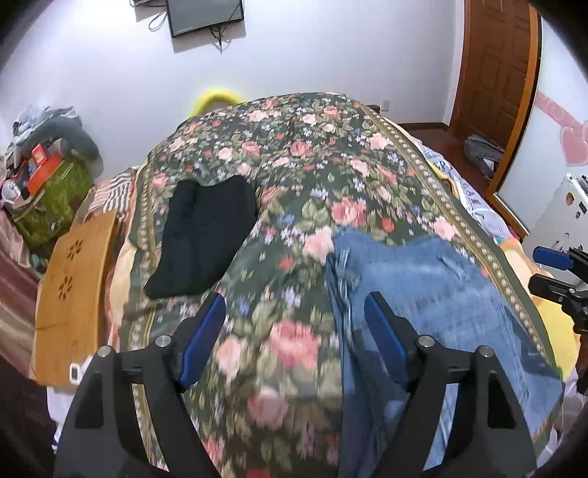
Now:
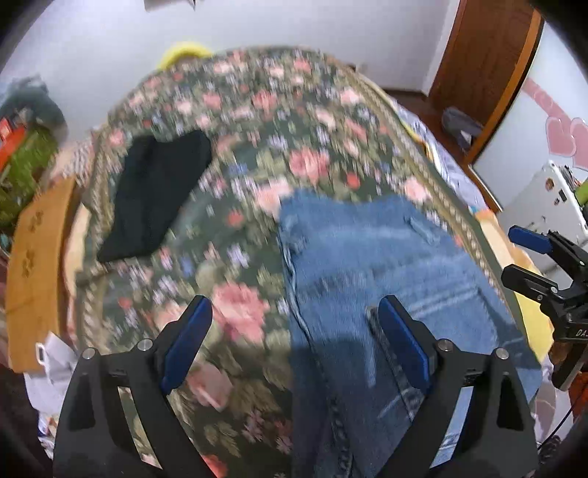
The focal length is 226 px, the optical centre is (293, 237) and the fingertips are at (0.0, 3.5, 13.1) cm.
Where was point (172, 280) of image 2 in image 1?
[229, 318]
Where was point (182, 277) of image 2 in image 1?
[238, 314]
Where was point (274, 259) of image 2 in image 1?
[323, 299]
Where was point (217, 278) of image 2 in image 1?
[272, 317]
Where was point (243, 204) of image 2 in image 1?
[293, 250]
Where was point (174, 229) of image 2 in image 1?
[229, 272]
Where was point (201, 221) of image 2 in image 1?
[253, 264]
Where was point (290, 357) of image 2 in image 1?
[341, 381]
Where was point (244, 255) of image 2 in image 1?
[298, 296]
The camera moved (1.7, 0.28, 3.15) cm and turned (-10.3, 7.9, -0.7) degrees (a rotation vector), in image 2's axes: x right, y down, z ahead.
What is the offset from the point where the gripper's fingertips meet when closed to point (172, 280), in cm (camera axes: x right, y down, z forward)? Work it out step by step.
Same point in image 1: (229, 318)
Lens distortion: too large to triangulate
Depth ≈ 20.7 cm
Right of the camera ≈ -12.5 cm
Down from the camera ≈ 4.5 cm
From the fingertips = (right, down, depth) − fingertips = (-12.5, 4.5, 20.7) − (0.0, 3.5, 13.1) = (-12.5, 1.0, 7.6) cm
Would closing now pinch that exact spot? no
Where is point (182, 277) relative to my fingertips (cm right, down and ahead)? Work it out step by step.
Same point in image 1: (238, 314)
Lens distortion: too large to triangulate
Depth ≈ 21.0 cm
Right of the camera ≈ -11.4 cm
Down from the camera ≈ 4.1 cm
From the fingertips = (right, down, depth) − fingertips = (-11.4, 4.1, 21.0) − (0.0, 3.5, 13.1) = (-11.4, 0.6, 7.9) cm
Would closing now pinch that exact spot? no
